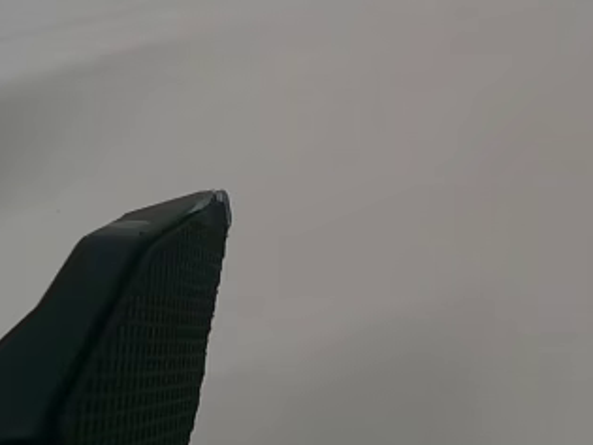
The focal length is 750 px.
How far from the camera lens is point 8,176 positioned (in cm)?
21.4

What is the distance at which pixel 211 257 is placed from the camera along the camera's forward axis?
0.320 feet

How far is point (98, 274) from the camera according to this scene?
74 millimetres

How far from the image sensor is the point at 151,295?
0.252ft

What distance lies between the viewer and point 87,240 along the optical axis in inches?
3.14
